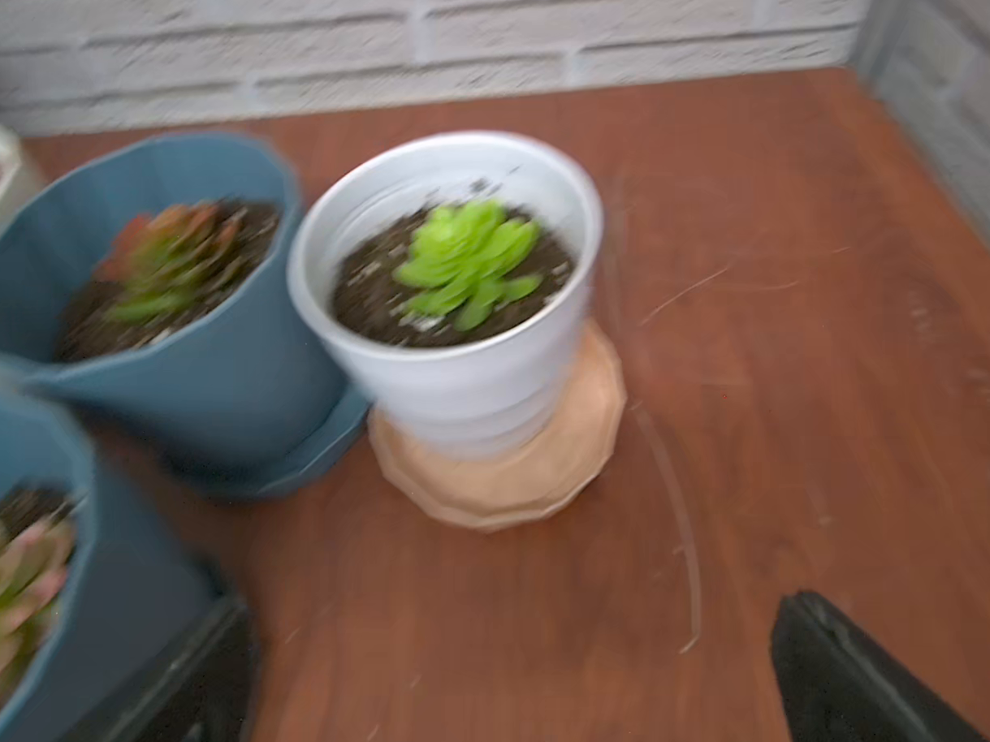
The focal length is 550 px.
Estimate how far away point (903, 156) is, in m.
0.421
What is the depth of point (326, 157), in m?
0.480
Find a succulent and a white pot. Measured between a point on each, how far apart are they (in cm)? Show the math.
Succulent: at (472, 246), depth ~ 23.6 cm
White pot: at (472, 398), depth ~ 22.0 cm
Offset across the image ~ 5.9 cm
Depth offset = 23.6 - 22.0 = 1.6 cm
Distance = sqrt(offset across the image**2 + depth offset**2) = sqrt(5.9**2 + 1.6**2) = 6.1 cm
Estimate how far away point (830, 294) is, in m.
0.349
